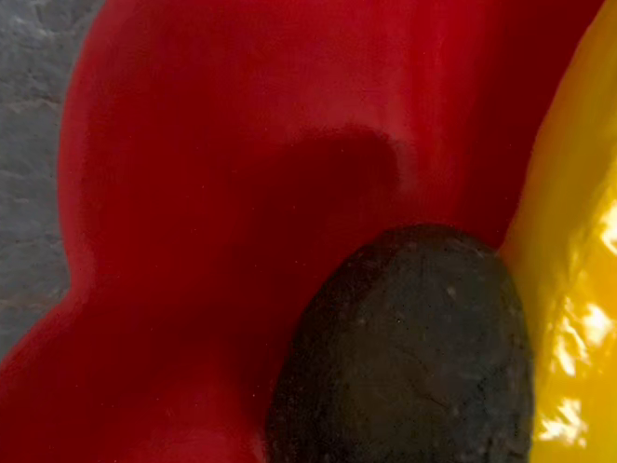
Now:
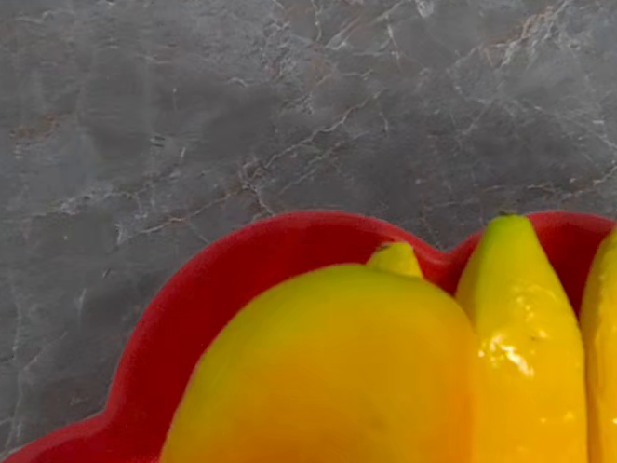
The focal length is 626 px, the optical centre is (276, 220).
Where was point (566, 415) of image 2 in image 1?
out of view
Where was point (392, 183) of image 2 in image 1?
out of view
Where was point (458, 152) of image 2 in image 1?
out of view
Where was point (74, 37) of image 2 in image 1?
out of view
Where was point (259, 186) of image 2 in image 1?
out of view
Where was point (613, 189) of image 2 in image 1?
out of view
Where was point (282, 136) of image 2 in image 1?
out of view
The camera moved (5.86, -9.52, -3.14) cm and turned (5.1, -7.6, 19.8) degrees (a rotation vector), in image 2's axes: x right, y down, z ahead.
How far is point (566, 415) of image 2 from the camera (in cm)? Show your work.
Match in image 1: out of view, so can't triangulate
Depth by eye ≈ 14.4 cm
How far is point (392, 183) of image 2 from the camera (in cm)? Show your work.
Match in image 1: out of view, so can't triangulate
Depth by eye ≈ 20.9 cm
